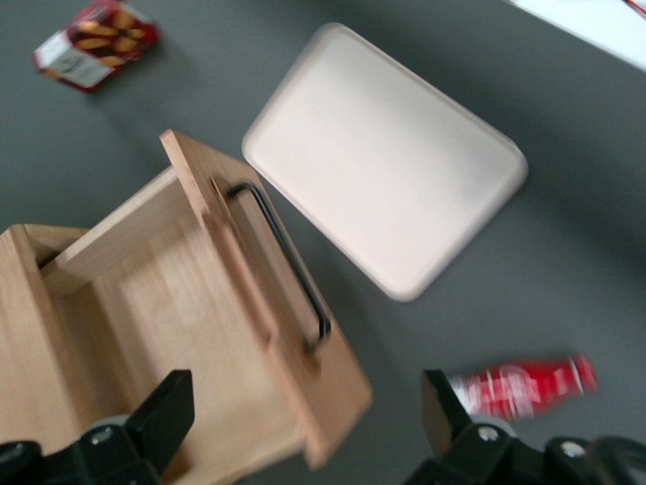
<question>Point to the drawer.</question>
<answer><182, 323></answer>
